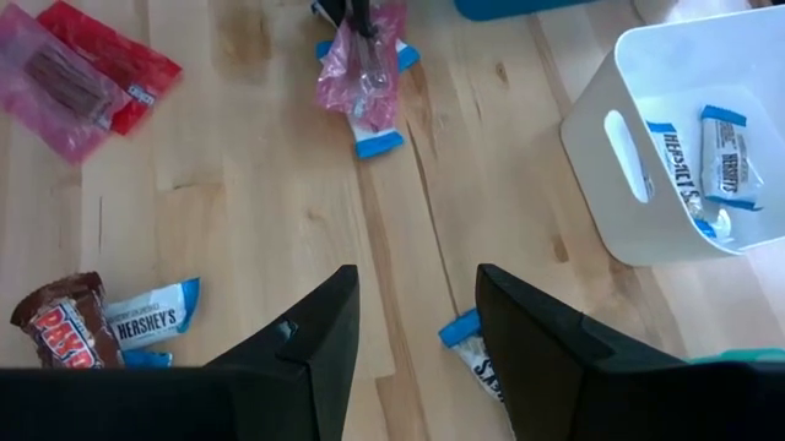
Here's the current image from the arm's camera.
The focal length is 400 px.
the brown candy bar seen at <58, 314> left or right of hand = left
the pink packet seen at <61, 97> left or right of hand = left
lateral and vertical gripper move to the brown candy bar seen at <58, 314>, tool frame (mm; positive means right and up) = [-181, -61]
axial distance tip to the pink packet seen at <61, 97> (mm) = 182
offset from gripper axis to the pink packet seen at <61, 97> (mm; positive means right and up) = [-233, 39]
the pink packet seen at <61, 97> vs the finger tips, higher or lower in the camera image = higher
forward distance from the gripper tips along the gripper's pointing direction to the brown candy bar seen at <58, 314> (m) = 0.08
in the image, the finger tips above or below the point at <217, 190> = below
